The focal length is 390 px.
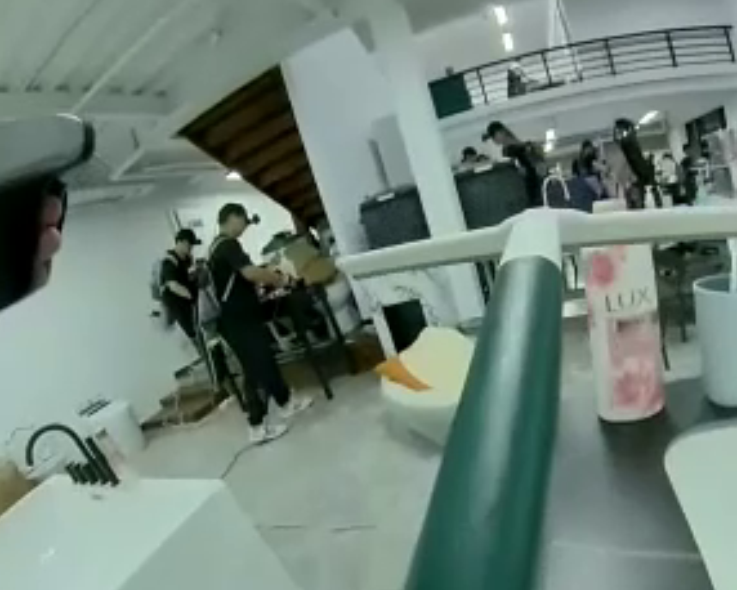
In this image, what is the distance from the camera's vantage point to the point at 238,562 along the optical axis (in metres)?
0.892

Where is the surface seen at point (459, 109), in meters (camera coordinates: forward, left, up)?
(7.130, -1.588, 3.519)

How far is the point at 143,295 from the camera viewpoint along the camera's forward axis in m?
4.488

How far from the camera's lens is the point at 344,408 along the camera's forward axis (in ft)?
8.698

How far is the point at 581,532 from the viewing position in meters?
0.219

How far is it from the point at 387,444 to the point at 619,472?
183.3 centimetres

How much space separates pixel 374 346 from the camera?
126.78 inches

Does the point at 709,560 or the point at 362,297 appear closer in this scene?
the point at 709,560

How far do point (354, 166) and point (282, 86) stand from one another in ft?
3.307

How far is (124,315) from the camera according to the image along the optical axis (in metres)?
4.233

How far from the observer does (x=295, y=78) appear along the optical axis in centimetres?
316.3

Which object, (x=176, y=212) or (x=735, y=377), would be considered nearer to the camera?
(x=735, y=377)

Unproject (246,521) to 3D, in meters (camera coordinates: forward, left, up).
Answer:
(0.964, 0.367, -0.613)

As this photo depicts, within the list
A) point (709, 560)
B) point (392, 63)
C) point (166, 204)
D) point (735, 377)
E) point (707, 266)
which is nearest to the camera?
point (709, 560)

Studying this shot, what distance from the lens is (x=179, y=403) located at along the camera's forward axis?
3.873 m

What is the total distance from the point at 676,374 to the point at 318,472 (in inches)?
77.55

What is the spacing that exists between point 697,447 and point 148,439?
14.147ft
